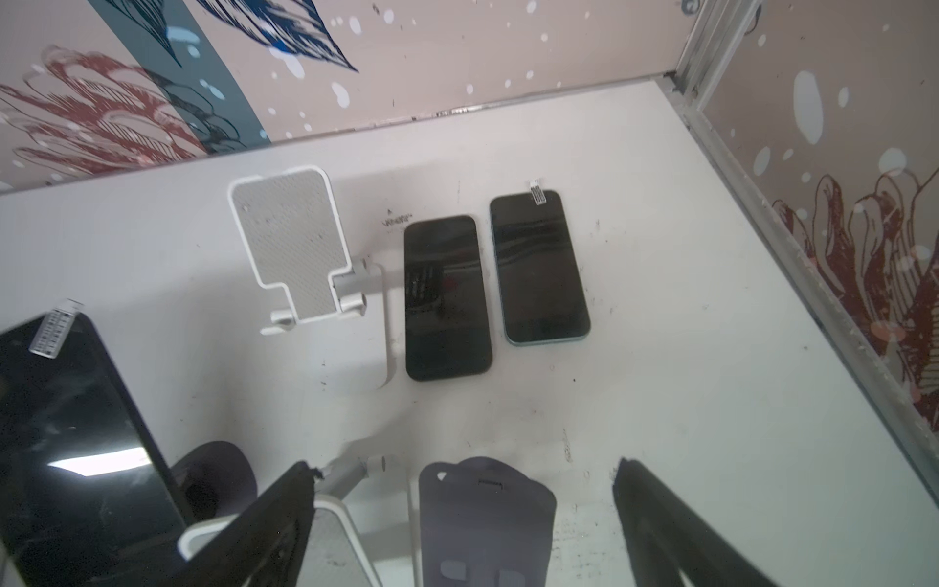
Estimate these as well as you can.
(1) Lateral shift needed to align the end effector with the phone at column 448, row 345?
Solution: left 1.4 centimeters
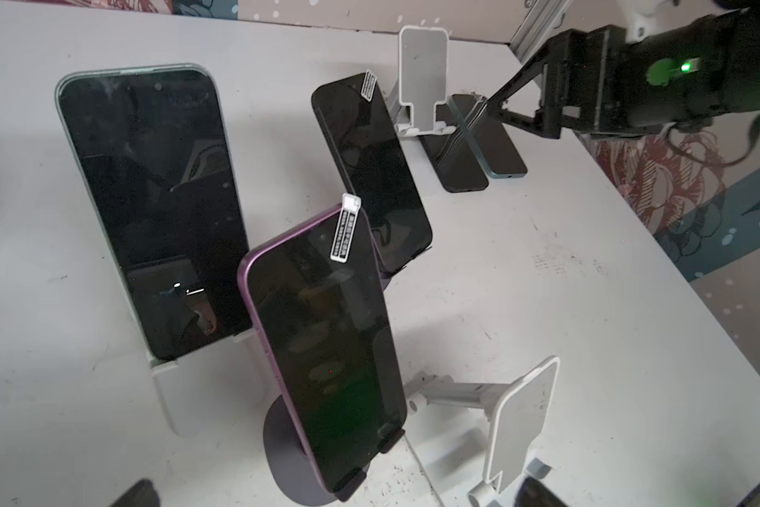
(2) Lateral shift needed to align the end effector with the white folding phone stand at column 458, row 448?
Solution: right 10.7 centimeters
